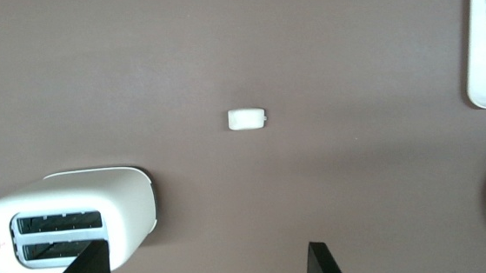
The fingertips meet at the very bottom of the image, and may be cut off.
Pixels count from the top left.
the white two-slot toaster at 70,219 offset left or right of the gripper - 232 millimetres to the left
the white two-slot toaster at 70,219 depth along approach from fingertips - 338 millimetres
